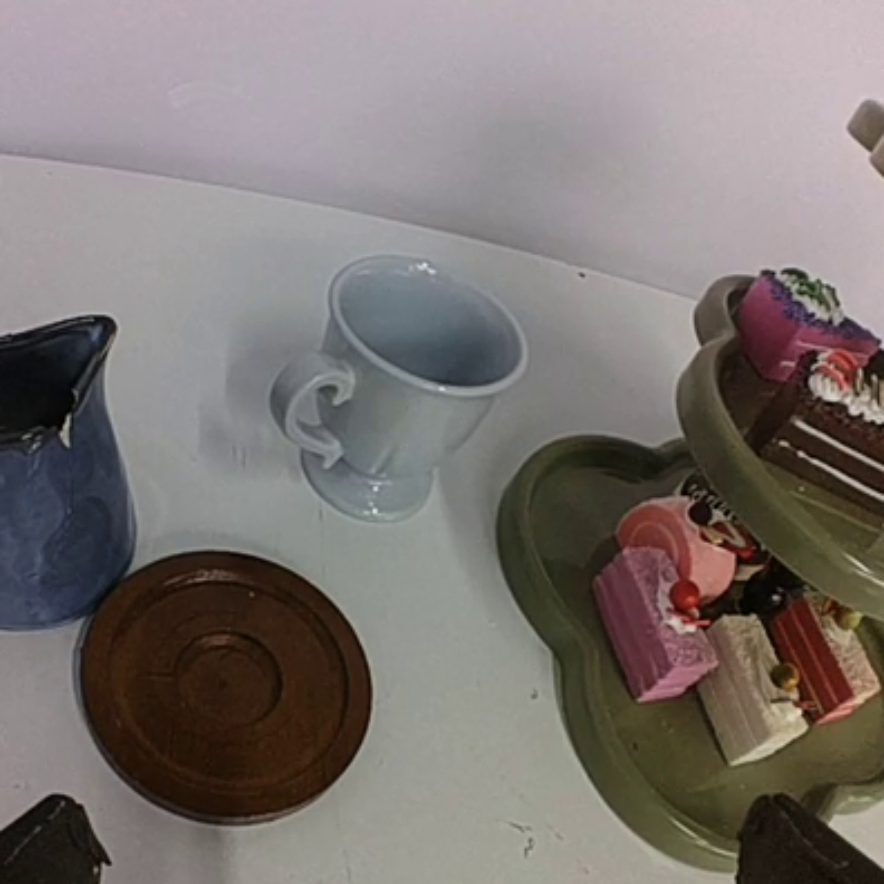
[request] Which way should the gripper drift, left or right, to steer clear of the dark blue mug @ (10, 483)?
[reply] right
[request] Listing them right to left as the camera sees them, which should I name first, the dark blue mug @ (10, 483) or the pale mug @ (411, 382)?
[reply] the pale mug
[request] If the image were mistakenly rotated a full 360 degrees, which side of centre would the brown saucer @ (226, 684) land on, left or right?
[reply] left
[request] Does the brown saucer @ (226, 684) lie within pixel columns 0 to width / 2?
[reply] yes
